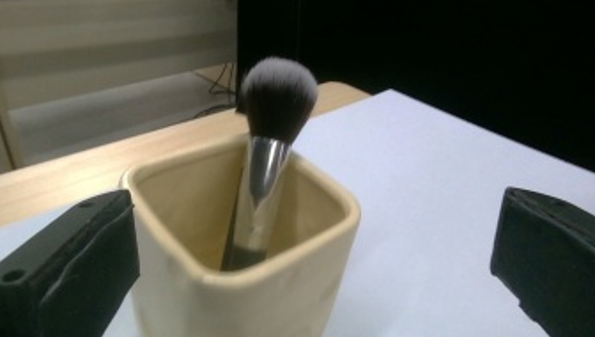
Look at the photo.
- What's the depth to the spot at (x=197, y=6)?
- Approx. 1.565 m
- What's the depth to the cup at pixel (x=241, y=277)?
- Approx. 0.120 m
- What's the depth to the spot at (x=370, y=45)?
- Approx. 1.188 m
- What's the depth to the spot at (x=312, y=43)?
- Approx. 1.392 m
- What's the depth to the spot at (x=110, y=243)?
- Approx. 0.077 m
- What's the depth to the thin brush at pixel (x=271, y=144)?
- Approx. 0.173 m
